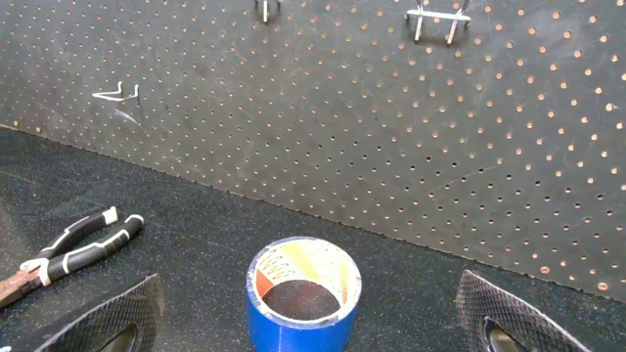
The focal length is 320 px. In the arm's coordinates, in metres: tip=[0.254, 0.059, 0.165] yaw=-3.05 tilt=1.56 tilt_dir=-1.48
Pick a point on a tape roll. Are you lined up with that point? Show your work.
Tape roll: pixel (303, 272)
Spot straight below the gripper: below the image
Offset right in the image ≈ 0.006 m
Offset up in the image ≈ 0.150 m
Image right, in the arm's axes = (cos(yaw), sin(yaw)) = (cos(-3.05), sin(-3.05)) = (-0.996, -0.091)
Image up, in the arm's axes = (-sin(yaw), cos(yaw)) = (0.091, -0.996)
Move = offset right * image right + offset up * image up = 0.006 * (-0.996, -0.091) + 0.150 * (0.091, -0.996) = (0.008, -0.150) m
New position = tip + move = (0.254, 0.059) + (0.008, -0.150) = (0.262, -0.091) m
Distance to move = sqrt(0.008^2 + (-0.150)^2) = 0.150 m
Lined up (within 0.02 m)? 0.150 >= 0.02, so no
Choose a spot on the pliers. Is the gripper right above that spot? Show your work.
Pliers: pixel (55, 262)
Spot straight below the gripper: below the image
Offset right in the image ≈ -0.214 m
Offset up in the image ≈ 0.134 m
Image right, in the arm's axes = (cos(yaw), sin(yaw)) = (cos(-3.05), sin(-3.05)) = (-0.996, -0.091)
Image up, in the arm's axes = (-sin(yaw), cos(yaw)) = (0.091, -0.996)
Move = offset right * image right + offset up * image up = -0.214 * (-0.996, -0.091) + 0.134 * (0.091, -0.996) = (0.225, -0.114) m
New position = tip + move = (0.254, 0.059) + (0.225, -0.114) = (0.479, -0.055) m
Distance to move = sqrt(0.225^2 + (-0.114)^2) = 0.252 m
Lined up (within 0.02 m)? 0.252 >= 0.02, so no
